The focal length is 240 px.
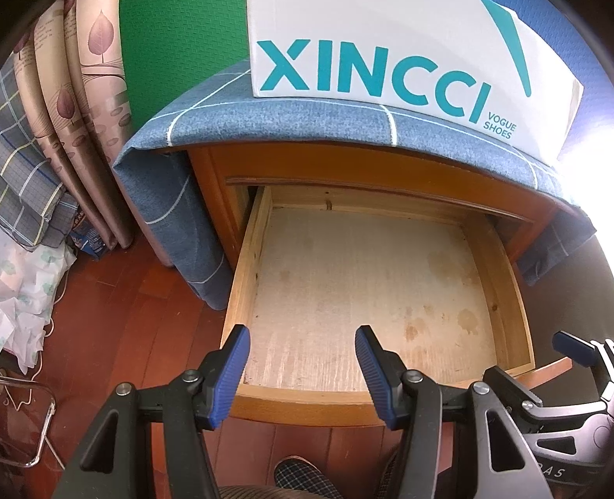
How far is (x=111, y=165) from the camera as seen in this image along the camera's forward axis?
335mm

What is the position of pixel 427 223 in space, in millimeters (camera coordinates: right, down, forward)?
(210, -48, 379)

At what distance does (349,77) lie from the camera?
127 millimetres

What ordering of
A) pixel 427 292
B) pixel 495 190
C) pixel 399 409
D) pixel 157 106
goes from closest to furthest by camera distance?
1. pixel 399 409
2. pixel 495 190
3. pixel 427 292
4. pixel 157 106

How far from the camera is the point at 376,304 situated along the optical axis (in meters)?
0.296

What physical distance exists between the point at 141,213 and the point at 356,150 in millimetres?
193

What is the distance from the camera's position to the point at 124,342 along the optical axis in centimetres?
47.6

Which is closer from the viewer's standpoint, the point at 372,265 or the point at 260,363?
the point at 260,363

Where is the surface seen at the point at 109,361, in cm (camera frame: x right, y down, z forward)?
(-54.5, 29.9, 43.6)

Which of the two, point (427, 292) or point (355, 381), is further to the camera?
point (427, 292)

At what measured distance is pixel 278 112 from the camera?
11.7cm

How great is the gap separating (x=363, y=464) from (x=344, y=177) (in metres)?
0.541

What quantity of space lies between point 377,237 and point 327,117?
0.265 metres

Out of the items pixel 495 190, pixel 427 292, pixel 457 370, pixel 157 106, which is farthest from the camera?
pixel 157 106

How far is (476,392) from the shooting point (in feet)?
0.182

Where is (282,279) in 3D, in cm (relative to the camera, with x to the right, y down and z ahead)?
(-3.3, 3.9, 31.3)

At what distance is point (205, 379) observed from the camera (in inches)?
2.72

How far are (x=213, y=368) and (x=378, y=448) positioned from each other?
515 mm

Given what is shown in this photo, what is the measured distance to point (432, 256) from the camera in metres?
0.340

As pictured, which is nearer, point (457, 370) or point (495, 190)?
point (495, 190)

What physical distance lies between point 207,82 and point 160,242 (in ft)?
0.579

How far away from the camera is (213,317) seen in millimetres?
544

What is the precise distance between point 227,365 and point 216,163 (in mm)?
184
